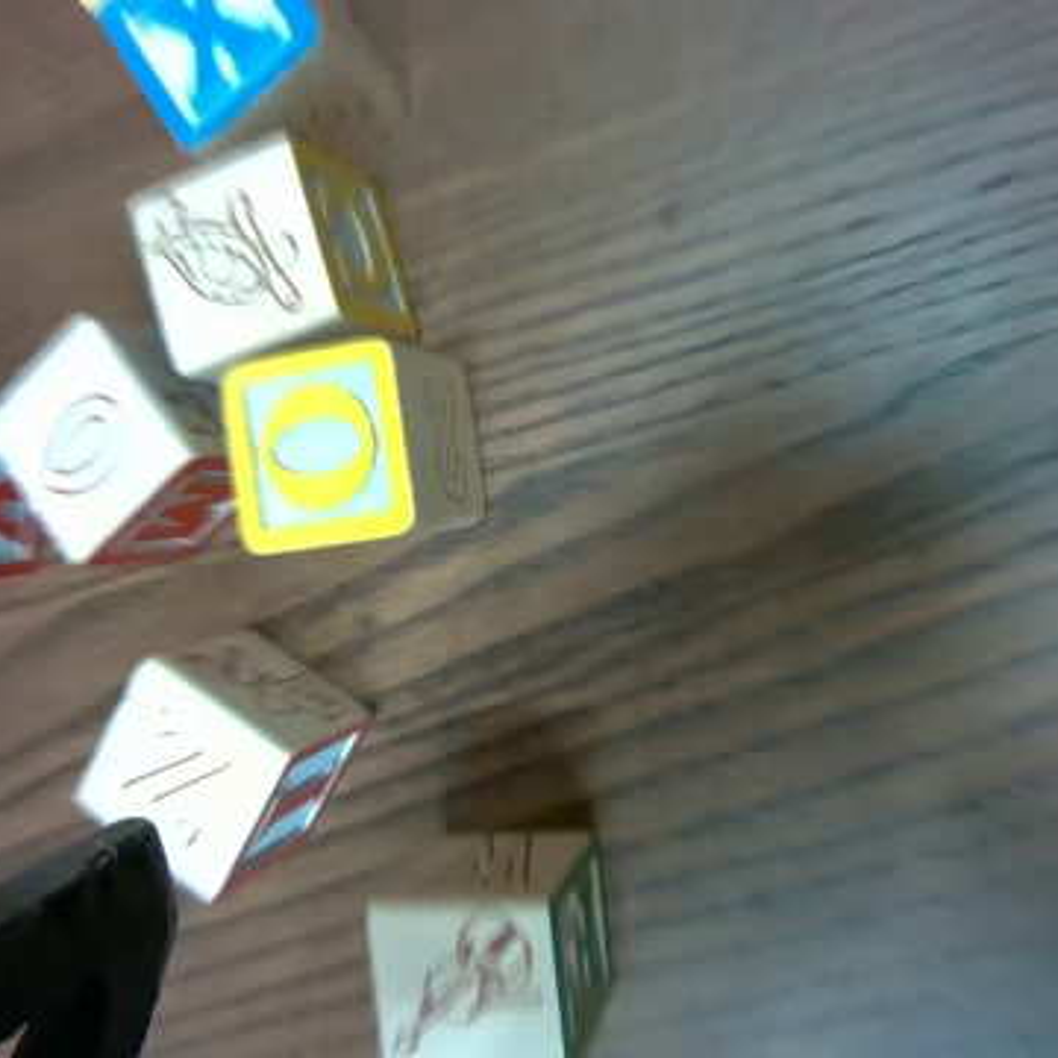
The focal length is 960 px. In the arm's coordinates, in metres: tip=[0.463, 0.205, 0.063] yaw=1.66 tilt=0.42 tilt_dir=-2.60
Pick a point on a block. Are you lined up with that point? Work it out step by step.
Block: pixel (489, 936)
Going straight down, the gripper lands at: (707, 708)
Error right in the image ≈ -0.029 m
Error up in the image ≈ -0.030 m
Image right, in the arm's axes = (cos(yaw), sin(yaw)) = (cos(1.66), sin(1.66)) = (-0.089, 0.996)
Image up, in the arm's axes = (-sin(yaw), cos(yaw)) = (-0.996, -0.089)
Move = error right * image right + error up * image up = -0.029 * (-0.089, 0.996) + (-0.030) * (-0.996, -0.089) = (0.032, -0.026) m
Goal = tip + move = (0.463, 0.205) + (0.032, -0.026) = (0.495, 0.179) m
Length of the move = sqrt(0.032^2 + (-0.026)^2) = 0.041 m
Lined up (within 0.02 m)? 0.041 >= 0.02, so no
